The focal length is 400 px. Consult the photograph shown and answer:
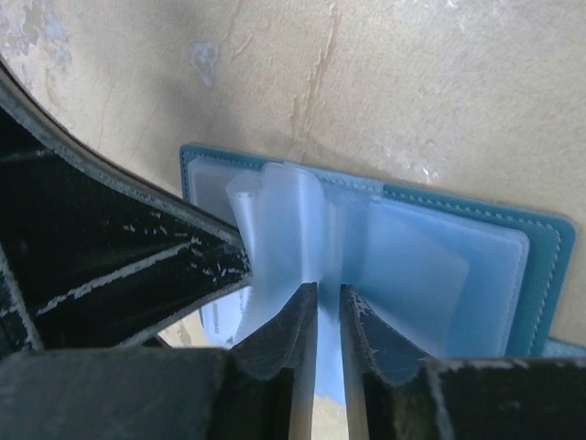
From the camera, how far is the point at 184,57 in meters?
0.171

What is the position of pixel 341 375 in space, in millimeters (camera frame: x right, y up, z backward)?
(21, -67, -168)

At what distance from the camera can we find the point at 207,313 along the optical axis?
0.206 metres

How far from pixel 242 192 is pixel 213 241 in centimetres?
2.3

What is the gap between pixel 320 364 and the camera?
17.0 centimetres

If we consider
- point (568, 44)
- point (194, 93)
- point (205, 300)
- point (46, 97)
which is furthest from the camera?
point (46, 97)

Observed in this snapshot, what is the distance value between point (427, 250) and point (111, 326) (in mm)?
103

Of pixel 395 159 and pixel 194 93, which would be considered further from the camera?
pixel 194 93

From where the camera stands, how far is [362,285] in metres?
0.145

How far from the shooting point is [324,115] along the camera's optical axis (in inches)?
5.49

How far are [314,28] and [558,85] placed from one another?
7.6 cm

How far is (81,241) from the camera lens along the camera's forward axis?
119mm

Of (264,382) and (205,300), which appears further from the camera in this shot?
(205,300)

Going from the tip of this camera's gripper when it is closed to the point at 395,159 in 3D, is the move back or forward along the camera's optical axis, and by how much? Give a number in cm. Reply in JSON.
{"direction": "back", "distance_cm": 1.8}

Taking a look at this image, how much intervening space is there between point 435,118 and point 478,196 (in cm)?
2.7

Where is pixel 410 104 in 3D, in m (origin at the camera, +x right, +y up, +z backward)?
(0.036, 0.036, -0.120)

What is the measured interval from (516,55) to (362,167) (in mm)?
57

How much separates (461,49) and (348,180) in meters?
0.055

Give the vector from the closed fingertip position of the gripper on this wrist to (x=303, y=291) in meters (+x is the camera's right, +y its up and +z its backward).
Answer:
(-0.010, 0.005, 0.018)

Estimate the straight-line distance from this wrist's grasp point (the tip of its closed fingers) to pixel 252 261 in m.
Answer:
0.032

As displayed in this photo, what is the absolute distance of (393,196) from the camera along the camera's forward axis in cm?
13.3

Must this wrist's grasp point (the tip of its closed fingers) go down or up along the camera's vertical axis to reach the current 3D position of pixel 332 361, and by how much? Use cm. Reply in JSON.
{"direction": "down", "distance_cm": 3.2}

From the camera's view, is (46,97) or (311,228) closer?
(311,228)

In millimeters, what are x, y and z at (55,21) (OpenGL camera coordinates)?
(-120, 101, -216)

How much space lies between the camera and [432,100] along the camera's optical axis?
0.116 metres

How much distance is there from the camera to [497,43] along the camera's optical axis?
3.97 inches

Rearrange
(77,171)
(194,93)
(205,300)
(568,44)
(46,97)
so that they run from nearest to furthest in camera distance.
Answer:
1. (568,44)
2. (77,171)
3. (205,300)
4. (194,93)
5. (46,97)
